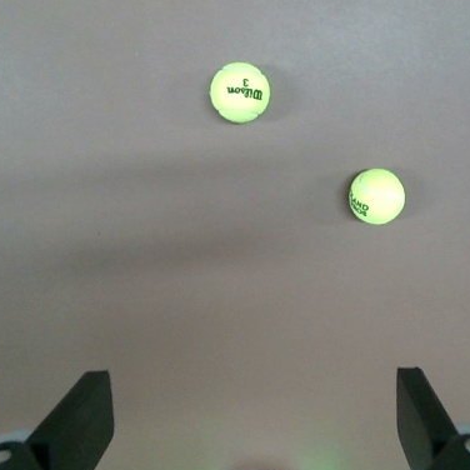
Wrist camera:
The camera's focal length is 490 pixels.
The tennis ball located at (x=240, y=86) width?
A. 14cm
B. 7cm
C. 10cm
B
